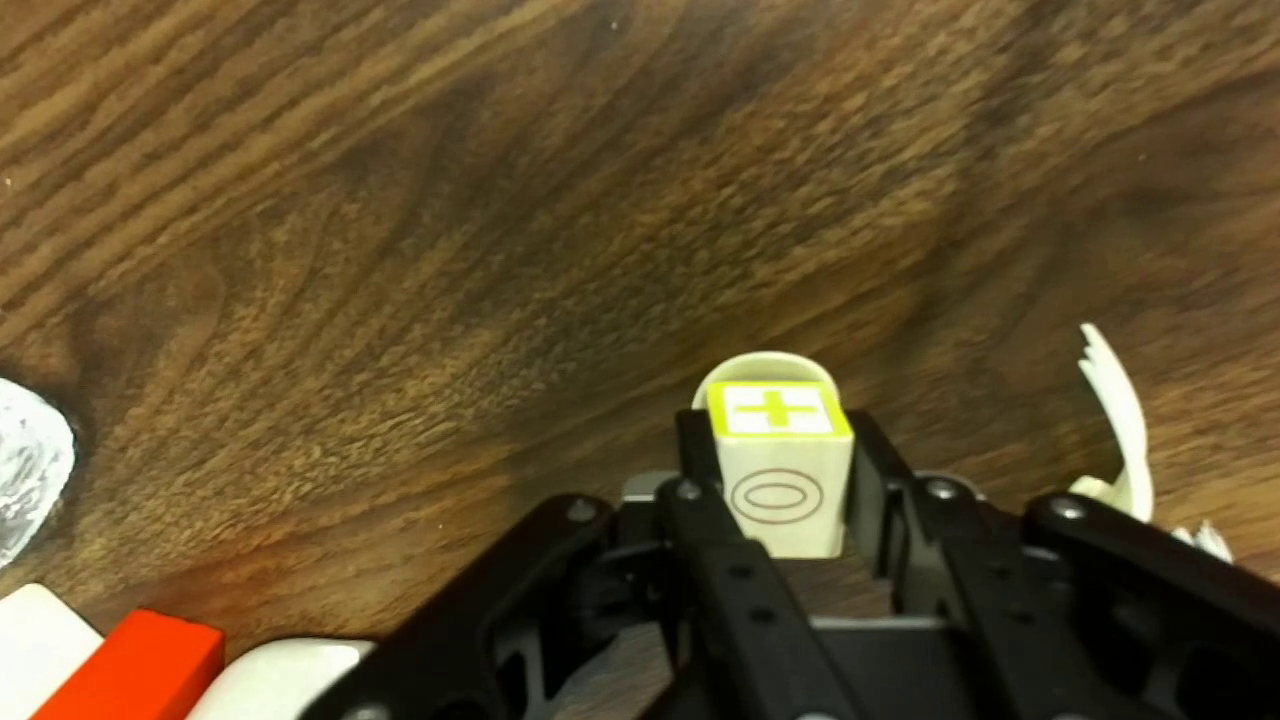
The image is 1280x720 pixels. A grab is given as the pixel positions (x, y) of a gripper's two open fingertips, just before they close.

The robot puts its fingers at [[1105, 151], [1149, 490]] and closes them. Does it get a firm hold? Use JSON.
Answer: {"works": false, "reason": "slips"}

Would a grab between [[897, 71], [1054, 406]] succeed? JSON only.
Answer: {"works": false, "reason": "finger_hits_object"}

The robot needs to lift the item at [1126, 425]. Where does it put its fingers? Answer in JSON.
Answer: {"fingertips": [[1031, 264], [1165, 542]]}

